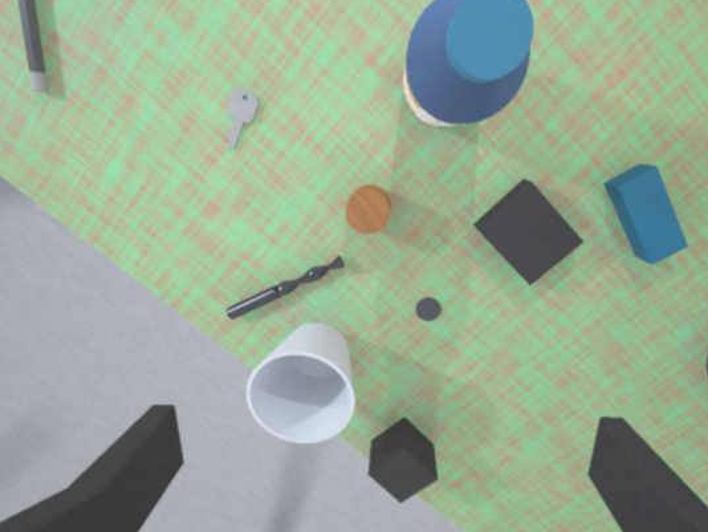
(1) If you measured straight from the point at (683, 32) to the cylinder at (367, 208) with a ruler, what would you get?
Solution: I'd say 26.2 centimetres.
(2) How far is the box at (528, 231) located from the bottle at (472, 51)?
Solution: Somewhere around 20.2 centimetres.
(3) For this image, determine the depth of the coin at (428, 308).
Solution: About 37.2 centimetres.
